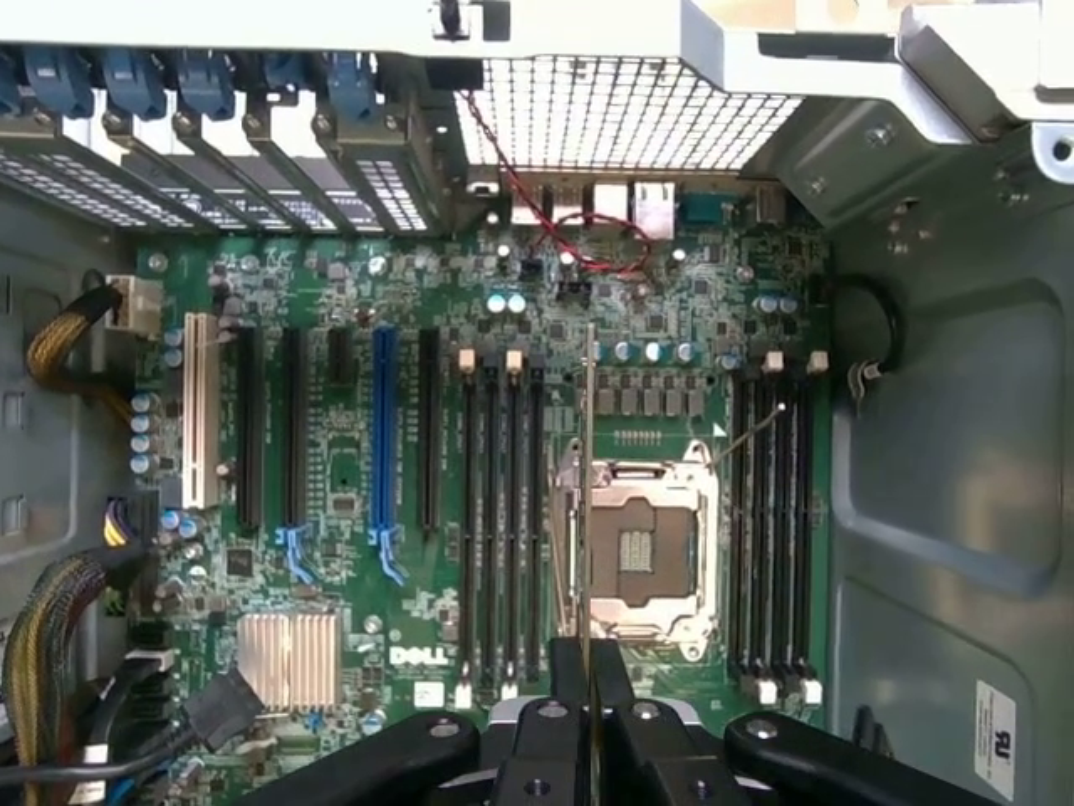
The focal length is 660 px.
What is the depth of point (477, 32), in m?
0.157
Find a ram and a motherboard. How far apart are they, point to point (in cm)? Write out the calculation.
Ram: pixel (537, 474), depth ≈ 30.5 cm
Motherboard: pixel (336, 502), depth ≈ 30.8 cm
Gap in the image plane ≈ 9.5 cm
Depth gap = 30.8 − 30.5 = 0.3 cm
Distance = √(gap in the image plane² + depth gap²) = √(9.5² + 0.3²) = 9.5 cm
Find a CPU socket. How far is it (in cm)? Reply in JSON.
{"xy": [646, 548], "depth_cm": 31.0}
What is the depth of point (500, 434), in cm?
30.7
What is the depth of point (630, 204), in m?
0.285
